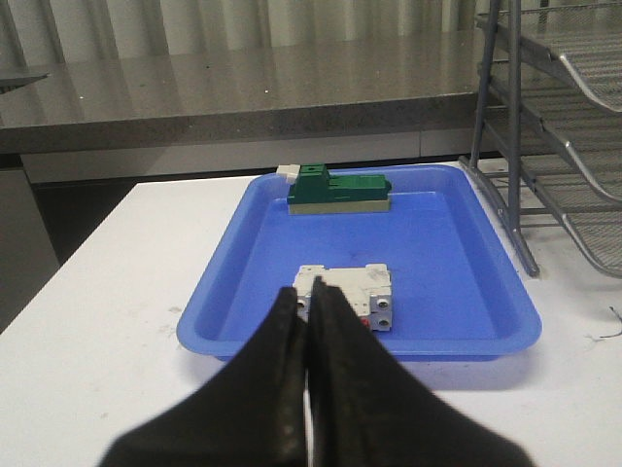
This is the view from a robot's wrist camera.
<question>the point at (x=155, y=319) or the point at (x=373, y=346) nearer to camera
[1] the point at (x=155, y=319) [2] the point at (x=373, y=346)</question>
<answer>[2]</answer>
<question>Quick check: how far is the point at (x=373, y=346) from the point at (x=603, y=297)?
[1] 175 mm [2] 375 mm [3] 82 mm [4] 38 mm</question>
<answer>[2]</answer>
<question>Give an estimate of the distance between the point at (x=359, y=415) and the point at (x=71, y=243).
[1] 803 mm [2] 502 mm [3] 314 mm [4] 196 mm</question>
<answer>[1]</answer>
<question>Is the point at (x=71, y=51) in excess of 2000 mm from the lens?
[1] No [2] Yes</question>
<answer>[1]</answer>
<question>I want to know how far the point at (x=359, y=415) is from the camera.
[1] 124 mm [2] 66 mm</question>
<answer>[2]</answer>
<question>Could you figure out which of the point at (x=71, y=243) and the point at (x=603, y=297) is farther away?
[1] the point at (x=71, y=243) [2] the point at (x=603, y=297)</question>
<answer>[1]</answer>
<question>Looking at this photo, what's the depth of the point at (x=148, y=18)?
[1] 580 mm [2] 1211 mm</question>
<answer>[2]</answer>
